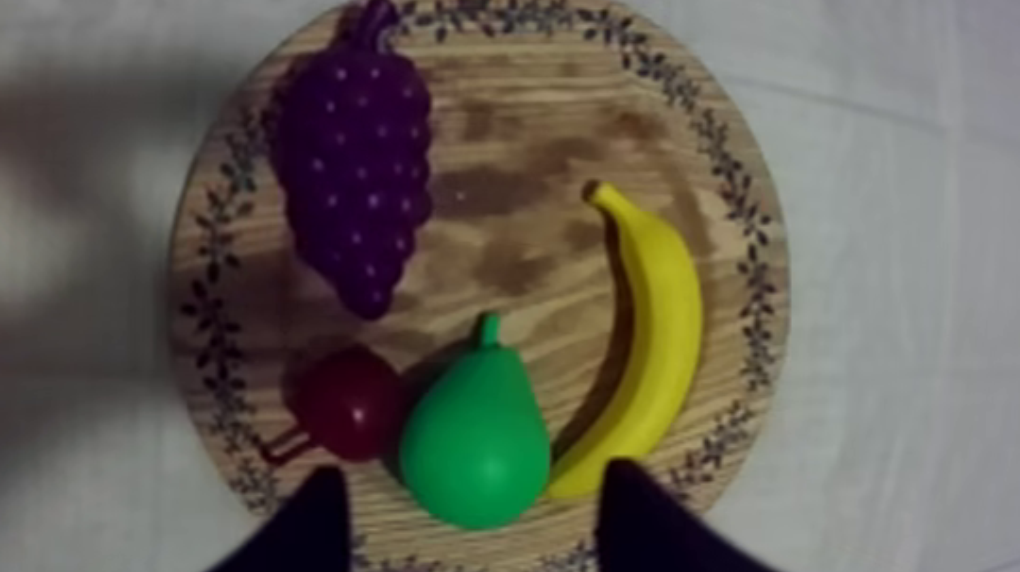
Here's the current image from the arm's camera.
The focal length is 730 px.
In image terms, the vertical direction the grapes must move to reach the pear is down.
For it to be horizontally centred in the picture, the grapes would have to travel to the right.
